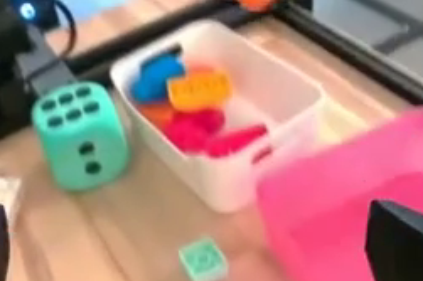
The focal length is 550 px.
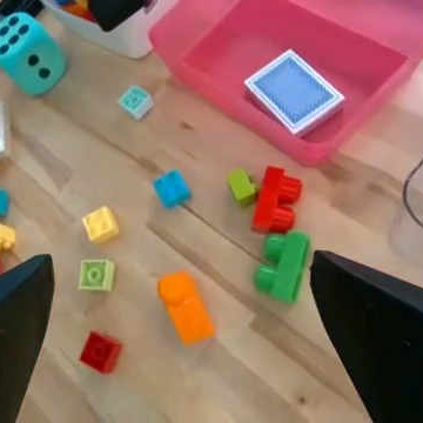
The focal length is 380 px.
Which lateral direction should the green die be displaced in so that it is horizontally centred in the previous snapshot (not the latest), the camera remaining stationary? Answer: Right.
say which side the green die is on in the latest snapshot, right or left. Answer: Left.
